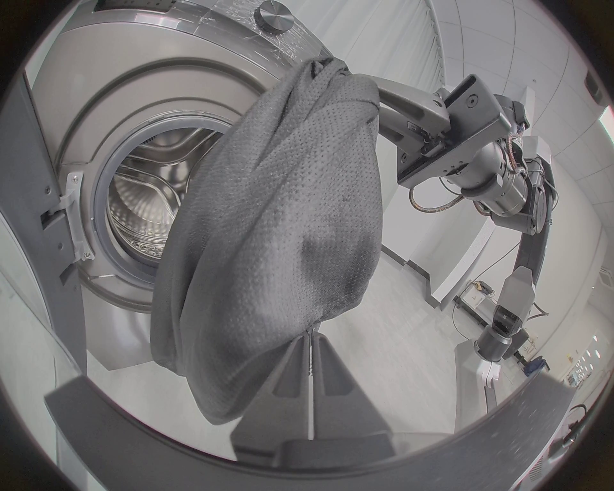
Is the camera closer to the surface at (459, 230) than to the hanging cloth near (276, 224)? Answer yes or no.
No.

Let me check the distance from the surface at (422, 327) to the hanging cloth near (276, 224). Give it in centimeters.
Roughly 154 cm.

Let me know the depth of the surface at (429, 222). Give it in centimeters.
Roughly 201 cm.

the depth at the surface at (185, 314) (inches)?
Roughly 4 in.

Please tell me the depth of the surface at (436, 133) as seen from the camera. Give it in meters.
Roughly 0.08 m.

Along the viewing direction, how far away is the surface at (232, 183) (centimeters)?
Roughly 8 cm.

